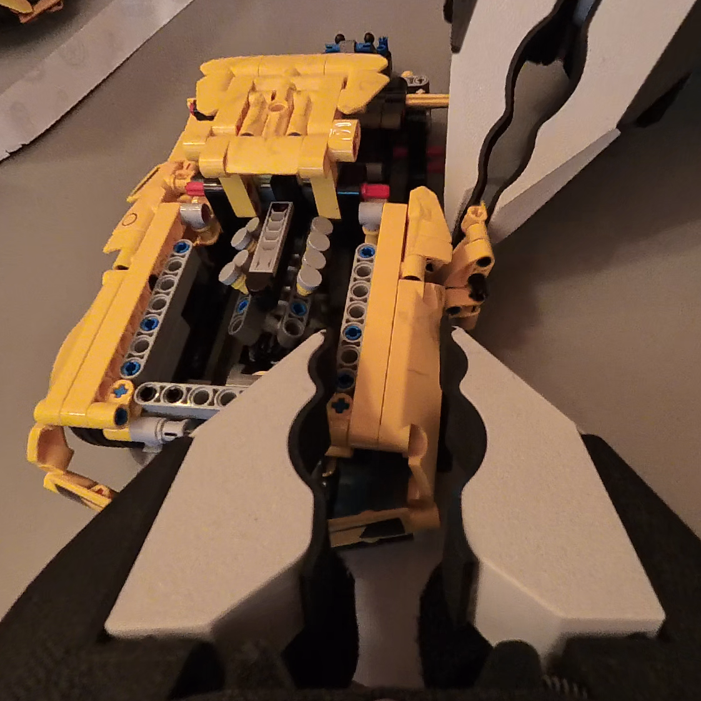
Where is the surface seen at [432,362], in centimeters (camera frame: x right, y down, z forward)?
(2.5, 0.4, 14.5)

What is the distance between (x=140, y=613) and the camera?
0.212ft

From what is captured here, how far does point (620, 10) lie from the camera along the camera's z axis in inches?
6.12

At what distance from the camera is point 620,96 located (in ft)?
0.525

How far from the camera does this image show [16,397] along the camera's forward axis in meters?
0.219

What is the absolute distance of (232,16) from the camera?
1.171ft

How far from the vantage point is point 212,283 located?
0.186 m

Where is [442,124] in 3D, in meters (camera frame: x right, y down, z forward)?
(0.050, -0.115, 0.265)

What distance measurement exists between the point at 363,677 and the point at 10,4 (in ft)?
1.182

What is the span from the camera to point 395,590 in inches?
6.07

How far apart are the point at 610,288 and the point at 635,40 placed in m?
0.085

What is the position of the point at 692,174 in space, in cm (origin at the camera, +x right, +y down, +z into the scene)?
(15.9, -8.0, 22.3)

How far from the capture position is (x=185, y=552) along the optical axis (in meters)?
0.073

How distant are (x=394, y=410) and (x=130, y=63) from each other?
324 mm

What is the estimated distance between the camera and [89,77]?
329 mm
